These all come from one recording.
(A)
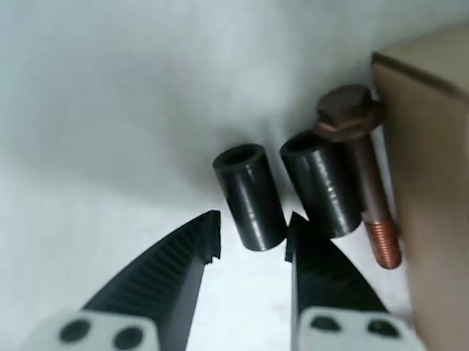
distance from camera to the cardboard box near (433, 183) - 94 millimetres
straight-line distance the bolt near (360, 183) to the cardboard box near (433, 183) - 26 millimetres
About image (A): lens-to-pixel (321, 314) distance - 78 millimetres
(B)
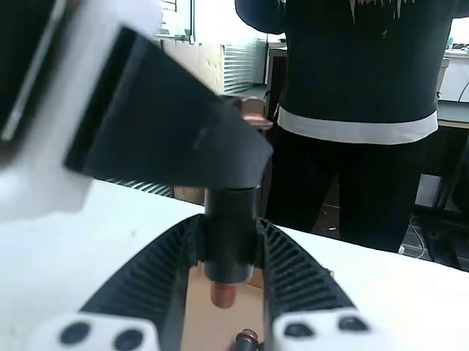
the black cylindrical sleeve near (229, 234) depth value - 126 millimetres
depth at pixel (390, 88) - 608 millimetres
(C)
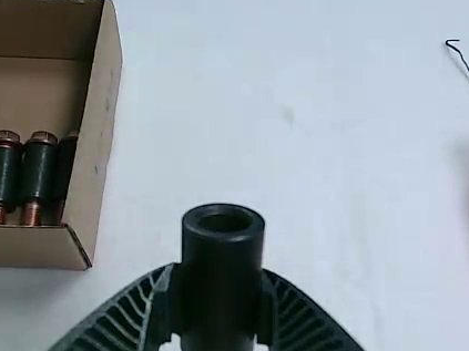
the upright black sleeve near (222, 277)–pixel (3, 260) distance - 179 millimetres
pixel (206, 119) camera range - 330 millimetres
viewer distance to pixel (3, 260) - 256 millimetres
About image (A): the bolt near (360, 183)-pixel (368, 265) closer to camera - The bolt near (360, 183)
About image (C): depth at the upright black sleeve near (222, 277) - 121 millimetres
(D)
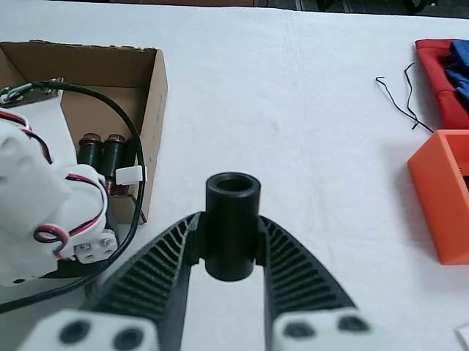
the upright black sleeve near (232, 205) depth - 128 millimetres
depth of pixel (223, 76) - 376 millimetres
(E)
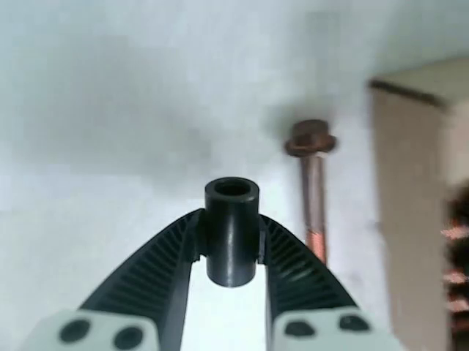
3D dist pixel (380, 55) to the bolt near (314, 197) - 61 millimetres
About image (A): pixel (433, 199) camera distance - 97 millimetres
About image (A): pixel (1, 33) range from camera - 106 millimetres
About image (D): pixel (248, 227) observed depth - 133 millimetres
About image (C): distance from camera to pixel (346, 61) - 374 millimetres
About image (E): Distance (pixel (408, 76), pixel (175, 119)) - 89 millimetres
